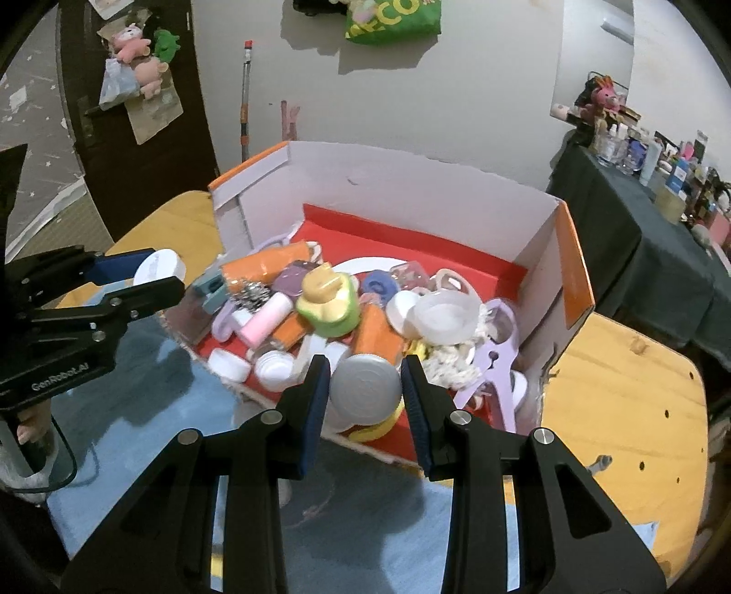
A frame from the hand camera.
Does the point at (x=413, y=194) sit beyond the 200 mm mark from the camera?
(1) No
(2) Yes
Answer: 2
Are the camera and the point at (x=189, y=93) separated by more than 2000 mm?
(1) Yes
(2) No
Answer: 2
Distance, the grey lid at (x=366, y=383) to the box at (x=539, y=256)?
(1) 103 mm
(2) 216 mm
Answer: 2
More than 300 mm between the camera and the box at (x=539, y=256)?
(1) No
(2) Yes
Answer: 1
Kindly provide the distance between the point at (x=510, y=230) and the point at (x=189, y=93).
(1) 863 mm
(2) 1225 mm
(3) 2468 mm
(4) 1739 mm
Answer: 4
